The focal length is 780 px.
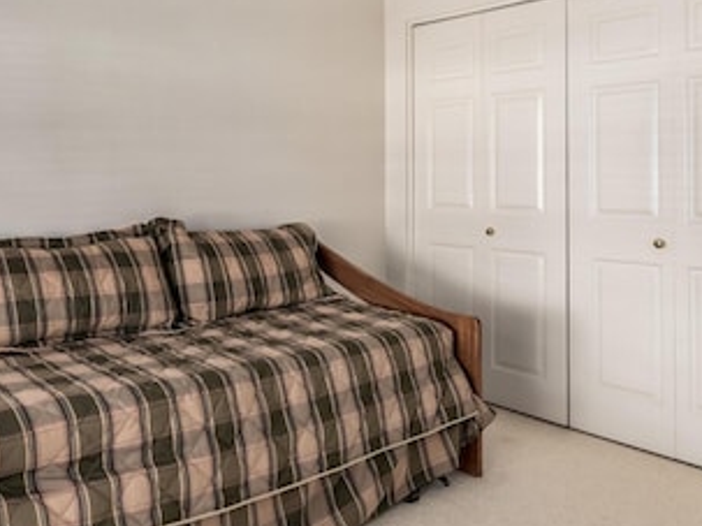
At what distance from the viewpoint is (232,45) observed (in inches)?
128

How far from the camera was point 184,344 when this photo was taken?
2.49 metres

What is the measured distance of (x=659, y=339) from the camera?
124 inches

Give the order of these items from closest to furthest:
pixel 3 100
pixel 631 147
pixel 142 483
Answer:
pixel 142 483 → pixel 3 100 → pixel 631 147

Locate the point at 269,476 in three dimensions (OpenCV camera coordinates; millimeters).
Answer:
(-232, 582, 2211)

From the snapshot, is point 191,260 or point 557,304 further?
point 557,304

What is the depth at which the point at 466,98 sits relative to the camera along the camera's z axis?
3591mm

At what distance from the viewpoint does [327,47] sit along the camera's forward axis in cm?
359

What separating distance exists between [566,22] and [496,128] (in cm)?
53

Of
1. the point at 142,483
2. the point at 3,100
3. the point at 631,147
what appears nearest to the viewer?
the point at 142,483

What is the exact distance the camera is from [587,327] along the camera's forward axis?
3.35m

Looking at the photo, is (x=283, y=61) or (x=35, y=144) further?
(x=283, y=61)

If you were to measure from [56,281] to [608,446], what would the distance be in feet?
7.23

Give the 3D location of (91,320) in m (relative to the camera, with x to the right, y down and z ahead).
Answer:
(-0.86, 0.19, 2.53)

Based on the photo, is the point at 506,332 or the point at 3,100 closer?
the point at 3,100

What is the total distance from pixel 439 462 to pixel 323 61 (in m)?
1.84

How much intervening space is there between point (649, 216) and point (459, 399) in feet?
3.38

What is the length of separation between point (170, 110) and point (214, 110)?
0.21 metres

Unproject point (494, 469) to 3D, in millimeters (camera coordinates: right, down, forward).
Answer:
(503, 737, 3020)

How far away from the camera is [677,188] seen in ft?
9.89

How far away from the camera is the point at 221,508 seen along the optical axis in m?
2.09

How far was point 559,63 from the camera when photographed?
3273 mm

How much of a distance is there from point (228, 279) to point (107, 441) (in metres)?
1.10
